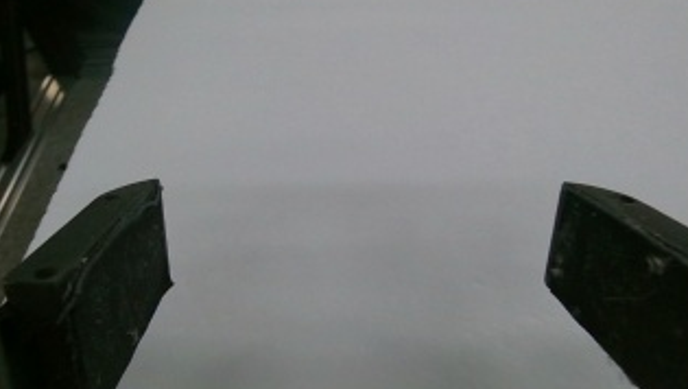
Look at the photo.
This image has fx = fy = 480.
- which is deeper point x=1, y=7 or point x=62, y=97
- Point x=62, y=97
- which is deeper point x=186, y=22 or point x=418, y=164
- Point x=186, y=22
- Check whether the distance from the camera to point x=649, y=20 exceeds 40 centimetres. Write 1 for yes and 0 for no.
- 0
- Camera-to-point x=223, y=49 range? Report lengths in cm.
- 22.7 centimetres
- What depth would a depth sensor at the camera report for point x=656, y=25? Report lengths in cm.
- 22.7 centimetres
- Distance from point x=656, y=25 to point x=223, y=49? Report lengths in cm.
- 20.1 centimetres
